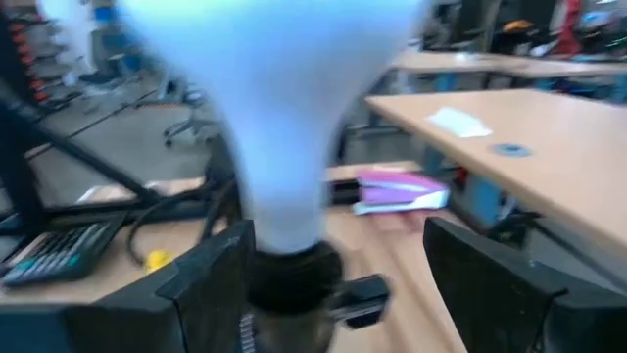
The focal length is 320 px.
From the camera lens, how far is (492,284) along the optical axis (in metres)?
0.073

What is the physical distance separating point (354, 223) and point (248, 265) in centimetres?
50.1

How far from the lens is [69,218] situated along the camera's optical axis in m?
0.583

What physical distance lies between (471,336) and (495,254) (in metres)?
0.024

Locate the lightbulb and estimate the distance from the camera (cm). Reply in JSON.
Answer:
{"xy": [279, 118], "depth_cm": 10.6}

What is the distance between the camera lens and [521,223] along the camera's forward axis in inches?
19.78

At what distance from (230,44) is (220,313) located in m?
0.073

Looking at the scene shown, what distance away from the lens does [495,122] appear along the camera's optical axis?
948 millimetres

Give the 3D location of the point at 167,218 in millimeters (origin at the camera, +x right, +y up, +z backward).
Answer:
(-275, -79, -598)

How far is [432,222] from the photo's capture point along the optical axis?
0.102 m

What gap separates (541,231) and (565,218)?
0.155ft

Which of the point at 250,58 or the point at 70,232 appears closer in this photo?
the point at 250,58

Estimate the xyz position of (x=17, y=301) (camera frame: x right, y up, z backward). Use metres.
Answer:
(-0.394, -0.167, -0.420)

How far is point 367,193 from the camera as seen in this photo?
1.993 ft

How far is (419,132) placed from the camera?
0.912m

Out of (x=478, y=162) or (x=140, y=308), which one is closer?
(x=140, y=308)

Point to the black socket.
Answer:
[288, 279]

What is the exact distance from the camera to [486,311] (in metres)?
0.075

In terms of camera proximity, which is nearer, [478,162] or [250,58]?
[250,58]
